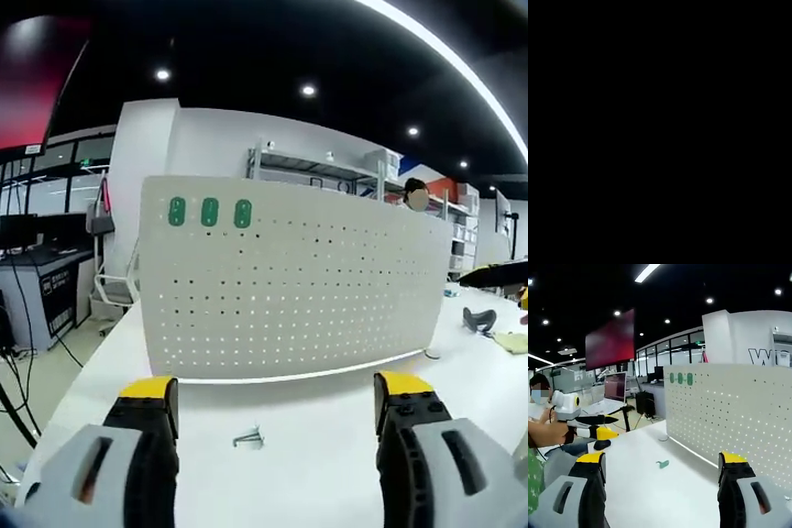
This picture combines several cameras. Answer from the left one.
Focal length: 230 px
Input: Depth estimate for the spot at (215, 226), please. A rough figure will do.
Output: 35 cm
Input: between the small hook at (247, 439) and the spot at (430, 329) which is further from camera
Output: the spot at (430, 329)
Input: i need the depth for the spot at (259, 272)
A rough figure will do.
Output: 38 cm
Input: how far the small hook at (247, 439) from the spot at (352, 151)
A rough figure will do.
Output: 352 cm
